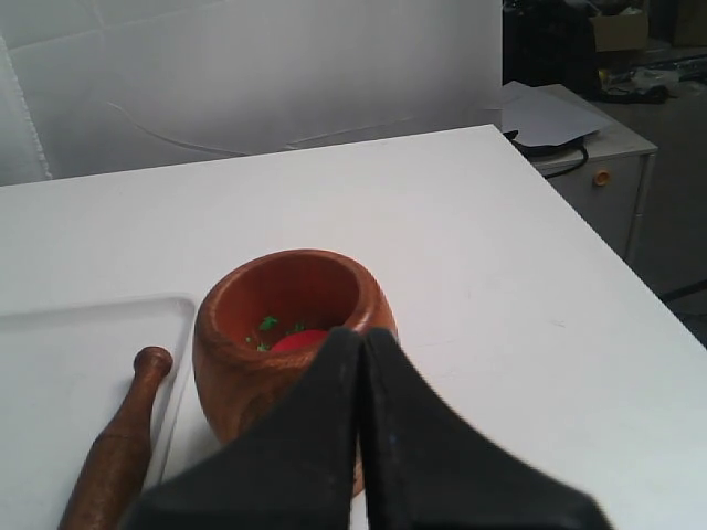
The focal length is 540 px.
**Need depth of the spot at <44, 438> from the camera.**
344 millimetres

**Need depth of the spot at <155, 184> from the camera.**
664 millimetres

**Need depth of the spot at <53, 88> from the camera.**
725 millimetres

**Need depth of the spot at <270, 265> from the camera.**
283 millimetres

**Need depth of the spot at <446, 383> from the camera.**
356 millimetres

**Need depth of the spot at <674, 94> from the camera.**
3303 millimetres

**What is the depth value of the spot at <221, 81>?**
758 millimetres

